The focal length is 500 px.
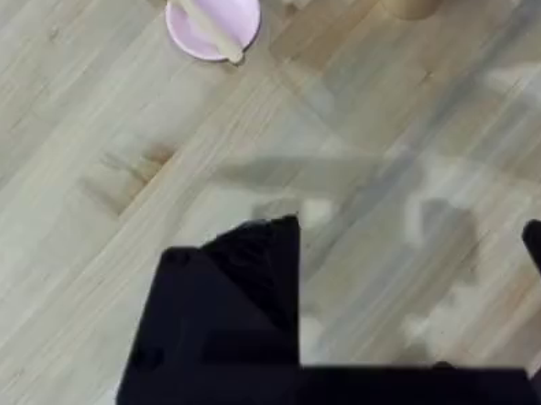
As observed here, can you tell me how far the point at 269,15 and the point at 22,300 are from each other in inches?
12.73

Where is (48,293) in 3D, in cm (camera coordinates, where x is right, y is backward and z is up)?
(-18.8, -43.9, -7.8)

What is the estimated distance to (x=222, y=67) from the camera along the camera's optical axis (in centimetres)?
43.4

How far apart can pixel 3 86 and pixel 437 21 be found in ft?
1.248

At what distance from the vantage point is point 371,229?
42.7 centimetres

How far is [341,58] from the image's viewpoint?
42.9 cm

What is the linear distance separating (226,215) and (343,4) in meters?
0.210

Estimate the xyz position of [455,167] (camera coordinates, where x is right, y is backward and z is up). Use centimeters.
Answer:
(16.1, -42.4, 3.0)

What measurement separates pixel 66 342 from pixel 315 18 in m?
0.352

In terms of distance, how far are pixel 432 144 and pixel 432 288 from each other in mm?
124

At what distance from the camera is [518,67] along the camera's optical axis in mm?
422

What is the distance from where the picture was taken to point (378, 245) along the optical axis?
1.398 ft

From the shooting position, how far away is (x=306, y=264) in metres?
0.429

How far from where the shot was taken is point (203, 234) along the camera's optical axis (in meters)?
0.433

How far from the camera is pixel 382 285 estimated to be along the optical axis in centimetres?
42.6

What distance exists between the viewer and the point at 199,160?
434 millimetres

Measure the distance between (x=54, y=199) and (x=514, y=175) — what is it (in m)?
0.398

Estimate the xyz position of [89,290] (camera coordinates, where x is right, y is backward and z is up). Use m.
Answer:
(-0.154, -0.437, -0.075)
